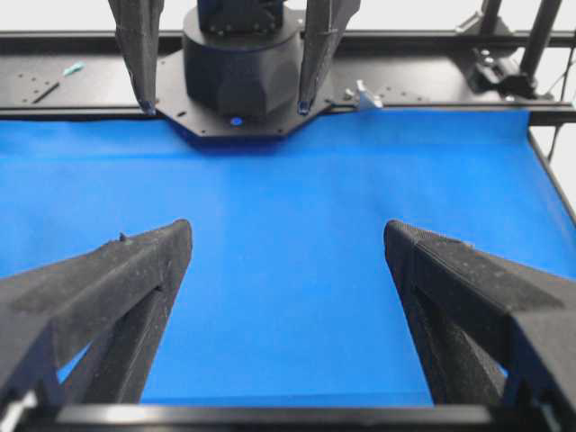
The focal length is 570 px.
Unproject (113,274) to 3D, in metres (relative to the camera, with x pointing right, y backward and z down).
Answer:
(-0.032, -0.112, 0.012)

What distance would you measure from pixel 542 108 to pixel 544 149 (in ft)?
0.196

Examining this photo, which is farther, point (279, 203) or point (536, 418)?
point (279, 203)

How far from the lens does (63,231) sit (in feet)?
1.683

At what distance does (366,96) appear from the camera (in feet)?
2.012

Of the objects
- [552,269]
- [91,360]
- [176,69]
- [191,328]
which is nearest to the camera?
[91,360]

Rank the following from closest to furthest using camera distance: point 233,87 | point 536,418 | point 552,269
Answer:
point 536,418, point 552,269, point 233,87

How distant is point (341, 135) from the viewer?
1.994 feet

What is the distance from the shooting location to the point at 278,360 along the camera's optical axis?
428mm

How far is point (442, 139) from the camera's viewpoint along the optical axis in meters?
0.613

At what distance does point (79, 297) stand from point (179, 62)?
0.601 m

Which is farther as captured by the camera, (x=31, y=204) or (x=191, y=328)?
(x=31, y=204)

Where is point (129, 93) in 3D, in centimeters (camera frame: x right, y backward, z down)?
(-17.5, -67.2, -14.0)

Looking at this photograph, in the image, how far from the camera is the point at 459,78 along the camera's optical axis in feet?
2.333

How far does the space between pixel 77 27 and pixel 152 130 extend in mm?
278

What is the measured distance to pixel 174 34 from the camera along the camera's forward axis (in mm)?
739

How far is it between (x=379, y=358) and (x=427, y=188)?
20.3 cm

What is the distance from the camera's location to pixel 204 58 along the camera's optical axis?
56.9 centimetres

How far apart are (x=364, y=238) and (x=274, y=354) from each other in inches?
5.68

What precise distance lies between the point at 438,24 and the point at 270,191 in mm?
416

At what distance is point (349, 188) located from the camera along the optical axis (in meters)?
0.562

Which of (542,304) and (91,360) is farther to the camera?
(91,360)

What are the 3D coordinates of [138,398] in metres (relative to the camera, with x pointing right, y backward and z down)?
(-0.032, -0.129, 0.042)
